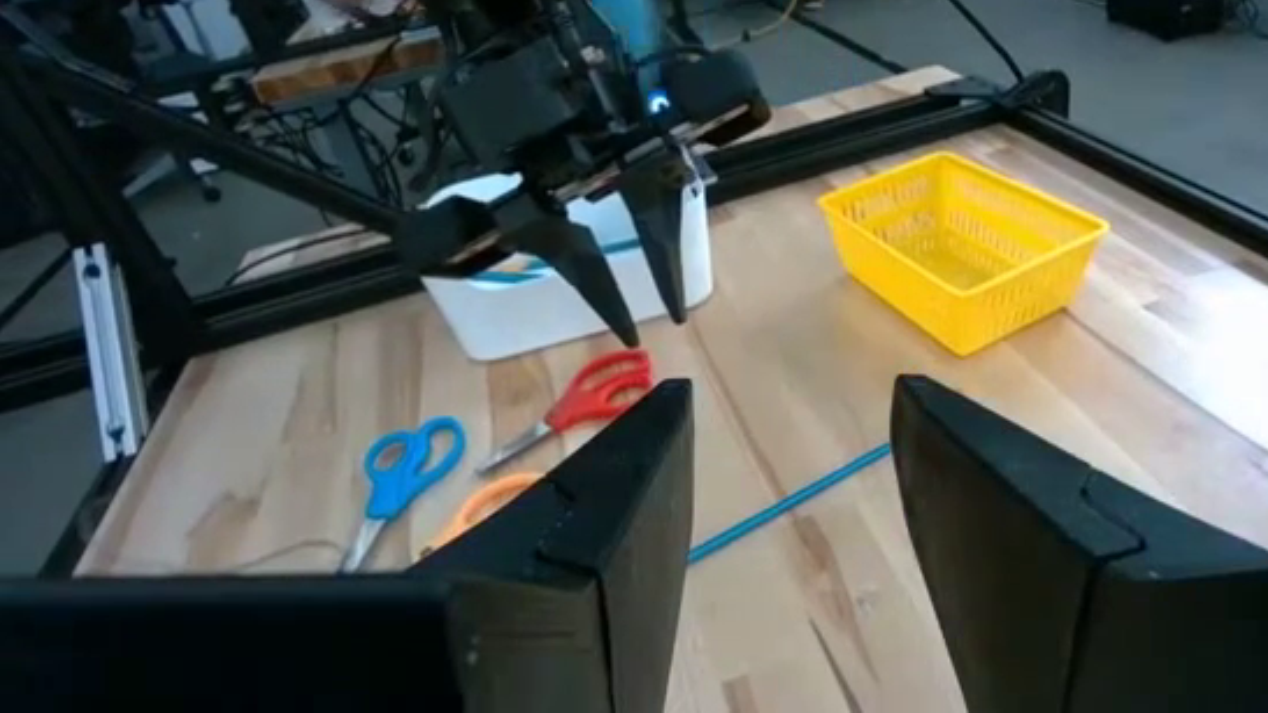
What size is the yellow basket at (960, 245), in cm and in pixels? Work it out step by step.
Real size: about 16.5 cm
Edge pixels: (836, 190), (1065, 305)
Size in the image = sqrt((1065 - 836)^2 + (305 - 190)^2) = 256 px
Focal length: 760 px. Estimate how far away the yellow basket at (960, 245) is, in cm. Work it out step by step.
Depth = focal length * real size / size in the image = 760 * 16.5 / 256 = 49.0 cm
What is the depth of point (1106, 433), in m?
0.382
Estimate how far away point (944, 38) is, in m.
3.618
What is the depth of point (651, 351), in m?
0.499
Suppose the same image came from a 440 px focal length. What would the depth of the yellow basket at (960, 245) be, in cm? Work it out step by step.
Depth = focal length * real size / size in the image = 440 * 16.5 / 256 = 28.4 cm
